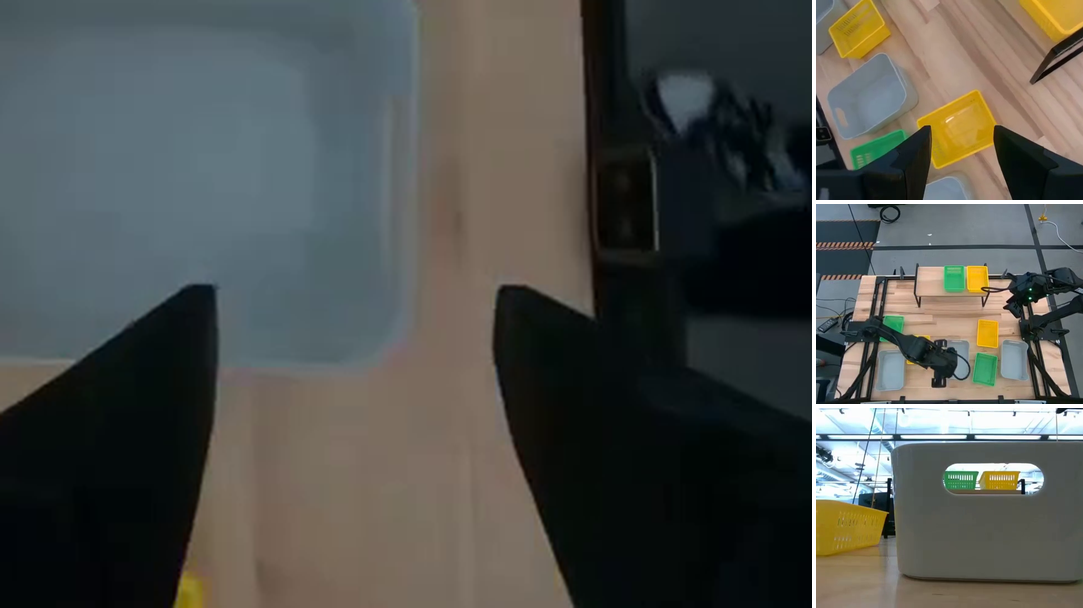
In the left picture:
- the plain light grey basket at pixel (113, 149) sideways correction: Left 8.8 cm.
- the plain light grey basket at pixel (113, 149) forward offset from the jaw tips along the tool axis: 22.2 cm.
